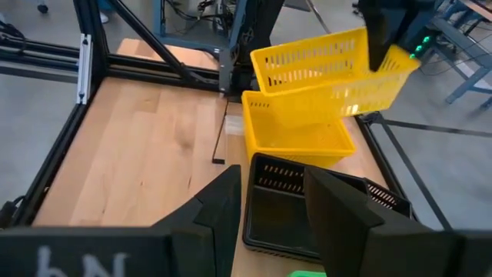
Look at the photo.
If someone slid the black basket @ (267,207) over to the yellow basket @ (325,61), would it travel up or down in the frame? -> up
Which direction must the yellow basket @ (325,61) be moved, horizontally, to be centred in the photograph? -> left
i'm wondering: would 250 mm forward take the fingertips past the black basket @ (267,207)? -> yes
